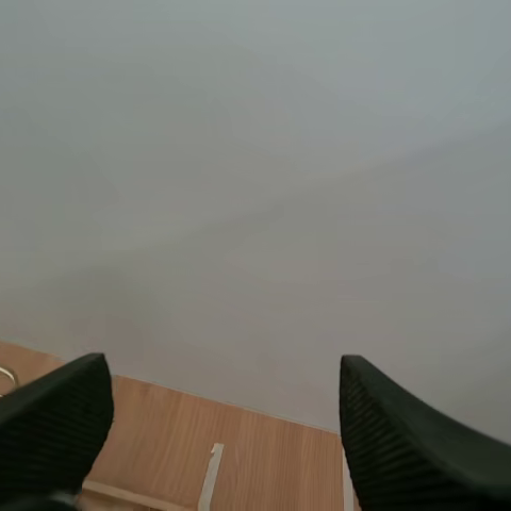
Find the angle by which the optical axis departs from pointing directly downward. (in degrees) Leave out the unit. 57
